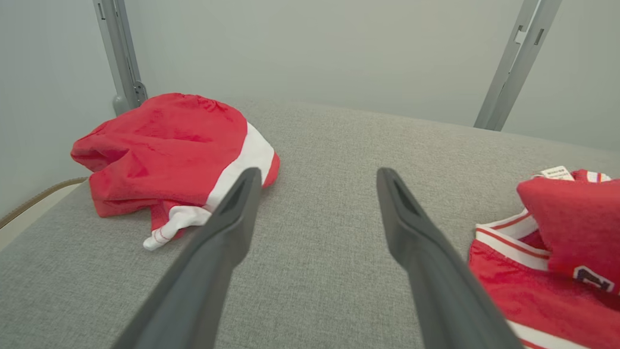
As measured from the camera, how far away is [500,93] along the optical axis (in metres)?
0.706

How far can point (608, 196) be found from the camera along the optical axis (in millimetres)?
198

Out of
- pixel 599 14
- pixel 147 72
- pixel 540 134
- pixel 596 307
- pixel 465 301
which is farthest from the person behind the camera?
pixel 147 72

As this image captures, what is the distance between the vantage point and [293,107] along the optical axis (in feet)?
1.546

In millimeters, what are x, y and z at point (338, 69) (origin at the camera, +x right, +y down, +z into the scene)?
(72, -267, 733)

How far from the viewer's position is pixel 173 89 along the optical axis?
83.7 centimetres

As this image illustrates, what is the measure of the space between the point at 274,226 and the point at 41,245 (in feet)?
0.634

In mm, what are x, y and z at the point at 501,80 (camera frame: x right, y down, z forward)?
(463, -226, 687)

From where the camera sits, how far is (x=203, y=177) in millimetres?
248

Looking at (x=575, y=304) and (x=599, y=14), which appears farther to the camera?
(x=599, y=14)

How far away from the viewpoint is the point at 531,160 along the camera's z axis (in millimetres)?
376

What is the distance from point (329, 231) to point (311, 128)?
19.0cm

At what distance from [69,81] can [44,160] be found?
0.554 ft

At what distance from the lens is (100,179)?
0.773 ft

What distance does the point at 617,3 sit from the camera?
557 millimetres

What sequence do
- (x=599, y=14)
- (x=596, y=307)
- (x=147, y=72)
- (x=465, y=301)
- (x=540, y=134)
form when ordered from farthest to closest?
1. (x=147, y=72)
2. (x=540, y=134)
3. (x=599, y=14)
4. (x=596, y=307)
5. (x=465, y=301)

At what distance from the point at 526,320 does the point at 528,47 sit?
27.06 inches

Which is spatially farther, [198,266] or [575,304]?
[575,304]

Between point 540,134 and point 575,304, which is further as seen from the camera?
point 540,134

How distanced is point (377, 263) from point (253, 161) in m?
0.152

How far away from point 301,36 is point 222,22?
0.205m

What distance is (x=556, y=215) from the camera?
0.701 feet

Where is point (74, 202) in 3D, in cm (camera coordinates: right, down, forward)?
(-23.0, 2.8, 27.5)
